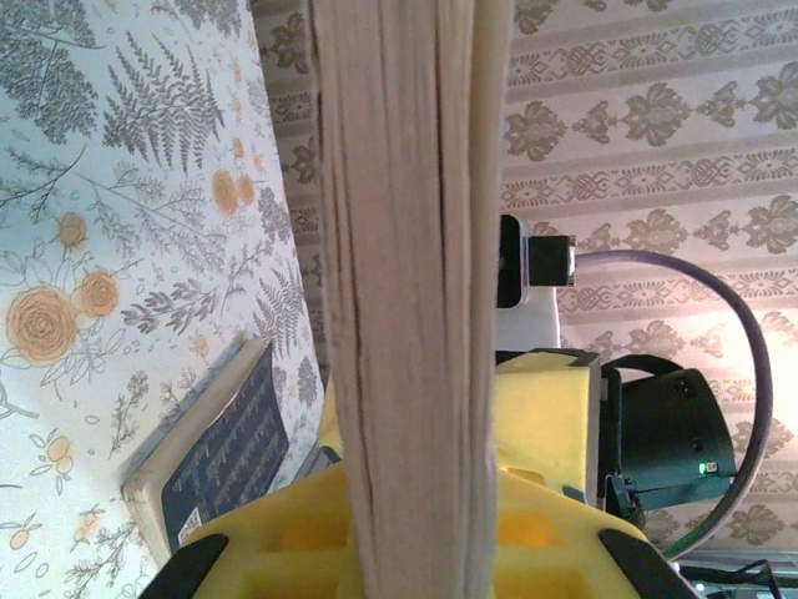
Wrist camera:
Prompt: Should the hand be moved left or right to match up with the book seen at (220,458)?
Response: left

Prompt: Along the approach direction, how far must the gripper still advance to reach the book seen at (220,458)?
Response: approximately 20.9 cm

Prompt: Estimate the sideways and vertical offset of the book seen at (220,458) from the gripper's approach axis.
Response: left: 14.2 cm / down: 19.7 cm

